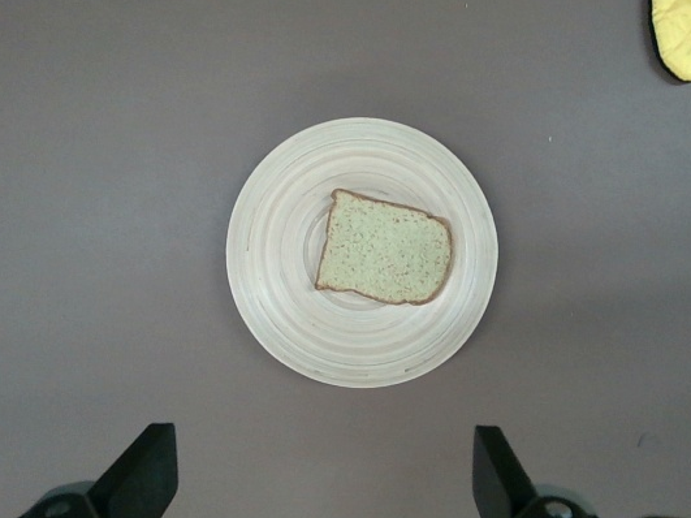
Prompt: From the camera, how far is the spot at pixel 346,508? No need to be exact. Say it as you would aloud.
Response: sixty-two centimetres

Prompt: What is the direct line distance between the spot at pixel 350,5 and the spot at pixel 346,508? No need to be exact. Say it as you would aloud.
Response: sixty centimetres

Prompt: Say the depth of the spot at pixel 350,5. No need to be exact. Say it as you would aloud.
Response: fifty-eight centimetres

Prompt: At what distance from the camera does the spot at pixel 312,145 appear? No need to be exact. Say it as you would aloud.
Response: fifty-seven centimetres

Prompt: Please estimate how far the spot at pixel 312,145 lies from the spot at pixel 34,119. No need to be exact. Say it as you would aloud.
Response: thirty-four centimetres

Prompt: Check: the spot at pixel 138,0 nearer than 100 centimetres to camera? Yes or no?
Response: yes

